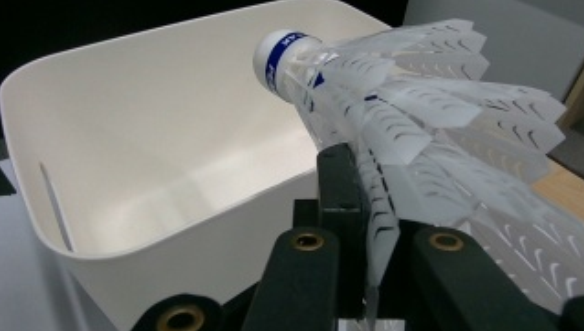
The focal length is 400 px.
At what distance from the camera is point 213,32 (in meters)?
0.320

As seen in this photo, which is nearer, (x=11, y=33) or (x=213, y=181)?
(x=213, y=181)

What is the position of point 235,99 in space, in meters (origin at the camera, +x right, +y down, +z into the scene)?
(-0.052, -0.061, 0.372)

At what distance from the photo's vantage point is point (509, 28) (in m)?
1.285

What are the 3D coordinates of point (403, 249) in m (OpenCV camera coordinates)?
(0.021, 0.016, 0.075)

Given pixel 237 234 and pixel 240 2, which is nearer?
pixel 237 234

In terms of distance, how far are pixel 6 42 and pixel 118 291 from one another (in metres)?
1.000

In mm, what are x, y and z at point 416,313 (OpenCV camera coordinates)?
(22, 26, 70)

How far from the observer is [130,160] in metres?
0.344

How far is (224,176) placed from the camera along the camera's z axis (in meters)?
0.387

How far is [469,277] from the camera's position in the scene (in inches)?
2.35

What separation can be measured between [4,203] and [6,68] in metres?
0.782

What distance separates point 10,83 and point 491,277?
279 mm

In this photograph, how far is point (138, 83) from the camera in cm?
31.1

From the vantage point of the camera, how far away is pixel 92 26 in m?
0.972

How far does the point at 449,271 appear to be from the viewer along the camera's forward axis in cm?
6.1

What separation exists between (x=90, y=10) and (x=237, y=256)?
3.118 ft

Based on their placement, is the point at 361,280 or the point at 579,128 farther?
the point at 579,128

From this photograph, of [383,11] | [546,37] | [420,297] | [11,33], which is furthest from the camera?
[383,11]

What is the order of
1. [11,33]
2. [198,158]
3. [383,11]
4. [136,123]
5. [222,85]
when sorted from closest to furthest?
[136,123] → [222,85] → [198,158] → [11,33] → [383,11]

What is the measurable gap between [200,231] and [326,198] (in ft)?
0.359

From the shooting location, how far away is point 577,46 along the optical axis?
3.798ft

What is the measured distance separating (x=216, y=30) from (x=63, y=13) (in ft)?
2.609
